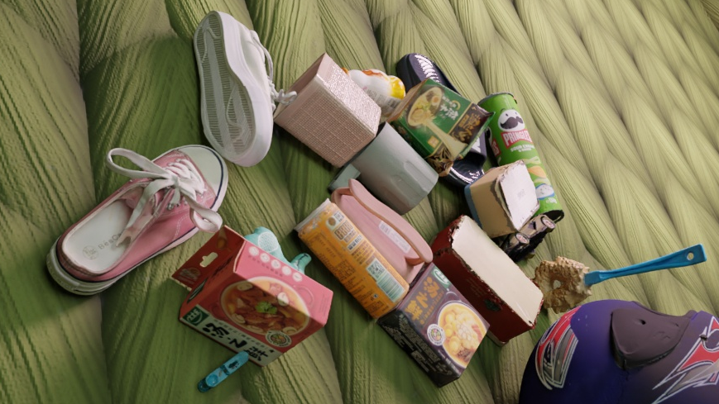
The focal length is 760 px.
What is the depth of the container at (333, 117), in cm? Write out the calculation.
Opposite edges: (296, 80), (364, 147)
Actual span parallel to the image plane ≈ 12.5 cm
Apparent span = sqrt((364 - 296)^2 + (147 - 80)^2) = 95 px
Depth = focal length * actual span / apparent span = 760 * 12.5 / 95 = 100.0 cm
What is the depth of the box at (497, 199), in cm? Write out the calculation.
Opposite edges: (471, 212), (535, 189)
Actual span parallel to the image plane ≈ 10.1 cm
Apparent span = sqrt((535 - 471)^2 + (212 - 189)^2) = 68 px
Depth = focal length * actual span / apparent span = 760 * 10.1 / 68 = 112.9 cm
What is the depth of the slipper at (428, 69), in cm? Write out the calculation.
Opposite edges: (413, 52), (473, 182)
Actual span parallel to the image plane ≈ 22.5 cm
Apparent span = sqrt((473 - 413)^2 + (182 - 52)^2) = 143 px
Depth = focal length * actual span / apparent span = 760 * 22.5 / 143 = 119.6 cm
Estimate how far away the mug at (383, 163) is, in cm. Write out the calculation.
Opposite edges: (390, 125), (331, 191)
Actual span parallel to the image plane ≈ 11.8 cm
Apparent span = sqrt((390 - 331)^2 + (191 - 125)^2) = 89 px
Depth = focal length * actual span / apparent span = 760 * 11.8 / 89 = 100.8 cm
